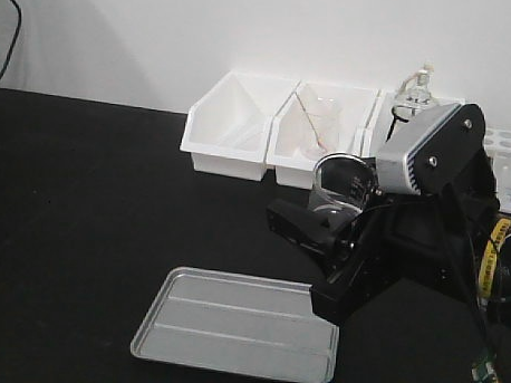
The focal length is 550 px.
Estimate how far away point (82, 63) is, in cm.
126.9
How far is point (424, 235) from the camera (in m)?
0.323
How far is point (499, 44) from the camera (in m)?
0.972
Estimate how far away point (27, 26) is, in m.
1.268
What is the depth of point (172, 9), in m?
1.137
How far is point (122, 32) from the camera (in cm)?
119.9
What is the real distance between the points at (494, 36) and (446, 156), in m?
0.743
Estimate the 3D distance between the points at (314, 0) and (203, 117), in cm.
30.2
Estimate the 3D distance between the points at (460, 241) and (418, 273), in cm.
4.0
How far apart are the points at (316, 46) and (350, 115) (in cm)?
15.3
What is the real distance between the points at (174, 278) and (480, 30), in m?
0.655
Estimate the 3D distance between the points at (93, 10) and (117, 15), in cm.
6.3
